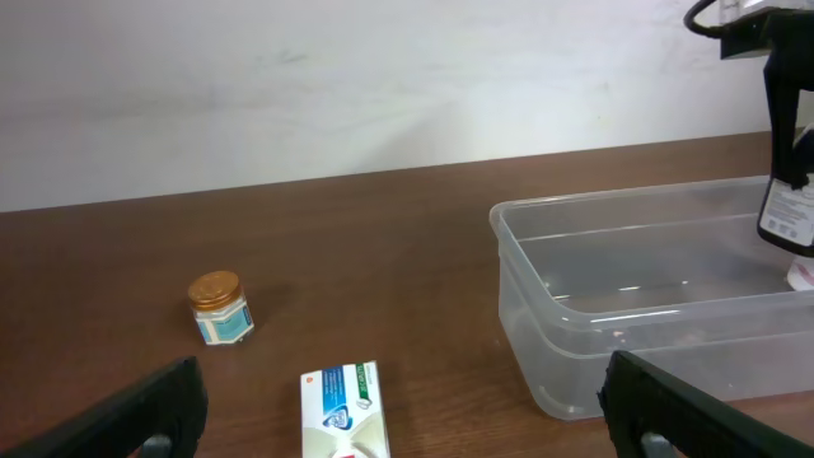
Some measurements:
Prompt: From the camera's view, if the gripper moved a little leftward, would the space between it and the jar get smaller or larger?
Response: Smaller

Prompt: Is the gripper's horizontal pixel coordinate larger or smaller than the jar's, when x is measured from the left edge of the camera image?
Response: Larger

